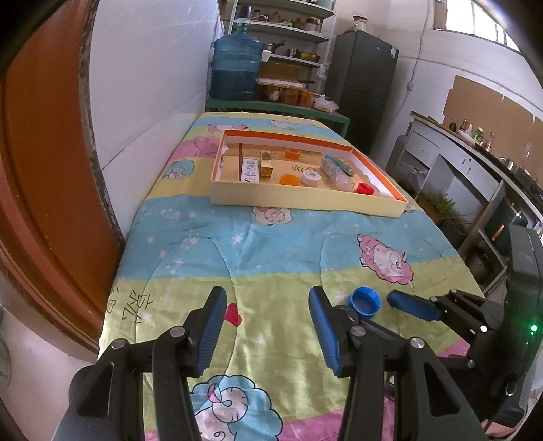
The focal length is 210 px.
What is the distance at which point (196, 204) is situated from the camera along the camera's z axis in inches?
9.55

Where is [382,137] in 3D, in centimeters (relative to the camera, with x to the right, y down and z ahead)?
(135.7, -117.8, 200.0)

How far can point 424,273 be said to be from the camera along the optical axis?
8.54 inches

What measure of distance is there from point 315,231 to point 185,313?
167 millimetres

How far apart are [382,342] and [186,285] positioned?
151 mm

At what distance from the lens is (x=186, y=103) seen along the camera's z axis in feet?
1.477

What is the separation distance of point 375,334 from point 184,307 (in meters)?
0.137

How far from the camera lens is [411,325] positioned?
0.161m

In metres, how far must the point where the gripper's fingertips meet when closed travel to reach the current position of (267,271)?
0.059

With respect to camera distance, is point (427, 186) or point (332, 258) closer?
point (332, 258)

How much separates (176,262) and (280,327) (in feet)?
0.357

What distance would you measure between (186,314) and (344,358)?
4.89 inches

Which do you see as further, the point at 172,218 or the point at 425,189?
the point at 425,189

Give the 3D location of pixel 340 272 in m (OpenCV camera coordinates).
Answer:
(0.073, 0.036, 0.201)

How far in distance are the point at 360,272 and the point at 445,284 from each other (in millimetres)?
150

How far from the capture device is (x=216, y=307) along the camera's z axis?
102 millimetres

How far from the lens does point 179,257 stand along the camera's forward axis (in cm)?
18.4

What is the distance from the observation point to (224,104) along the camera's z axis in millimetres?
886

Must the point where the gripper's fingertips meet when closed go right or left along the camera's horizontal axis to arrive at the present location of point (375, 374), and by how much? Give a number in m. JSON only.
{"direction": "right", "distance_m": 0.035}

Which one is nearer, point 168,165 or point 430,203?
point 168,165

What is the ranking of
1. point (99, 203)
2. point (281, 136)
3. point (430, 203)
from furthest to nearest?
point (430, 203) > point (281, 136) > point (99, 203)

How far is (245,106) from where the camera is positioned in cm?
91.2

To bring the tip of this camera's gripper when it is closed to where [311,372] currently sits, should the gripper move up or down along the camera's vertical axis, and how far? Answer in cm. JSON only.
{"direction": "down", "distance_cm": 6.5}

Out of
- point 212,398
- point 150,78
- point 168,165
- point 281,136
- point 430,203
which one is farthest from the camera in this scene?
point 430,203

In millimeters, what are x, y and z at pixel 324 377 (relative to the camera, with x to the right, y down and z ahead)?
(42, 105, 125)

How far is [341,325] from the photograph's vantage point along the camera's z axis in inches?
3.18

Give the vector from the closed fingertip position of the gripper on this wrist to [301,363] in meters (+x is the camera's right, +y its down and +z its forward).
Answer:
(0.025, 0.059, 0.002)
